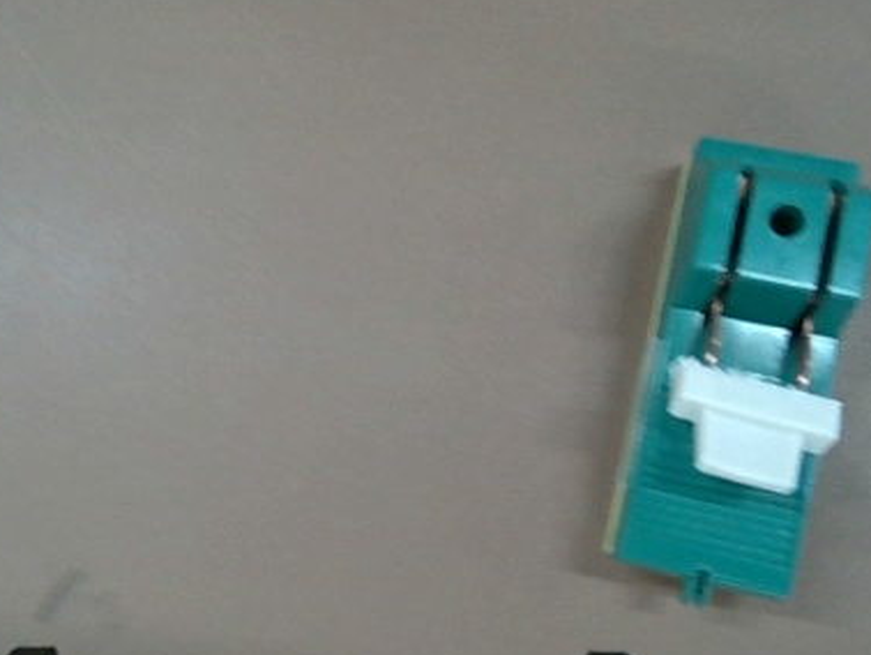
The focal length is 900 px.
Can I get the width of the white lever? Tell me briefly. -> The white lever has a width of 1 inch.
